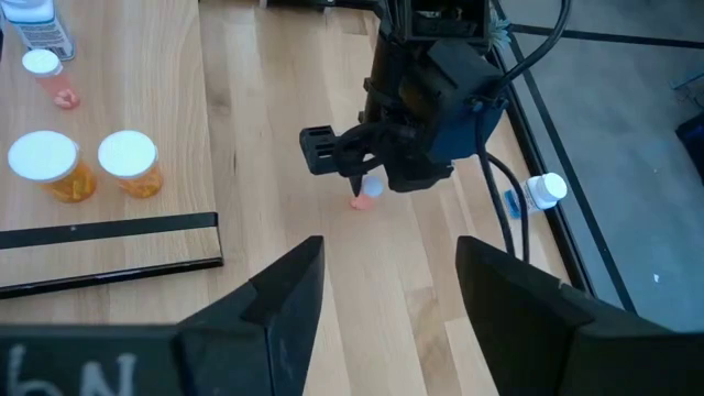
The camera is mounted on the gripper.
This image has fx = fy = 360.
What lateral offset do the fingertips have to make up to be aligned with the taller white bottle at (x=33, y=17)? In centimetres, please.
left 31.3
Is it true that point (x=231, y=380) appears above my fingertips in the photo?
Nope.
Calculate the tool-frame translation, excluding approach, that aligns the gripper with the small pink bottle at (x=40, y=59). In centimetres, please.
left 29.6, then up 5.7
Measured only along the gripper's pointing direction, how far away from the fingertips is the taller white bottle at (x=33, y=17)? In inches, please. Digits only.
10.7
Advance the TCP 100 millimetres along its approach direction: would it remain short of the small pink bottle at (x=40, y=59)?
Yep.
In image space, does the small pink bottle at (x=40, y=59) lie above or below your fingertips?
Above.
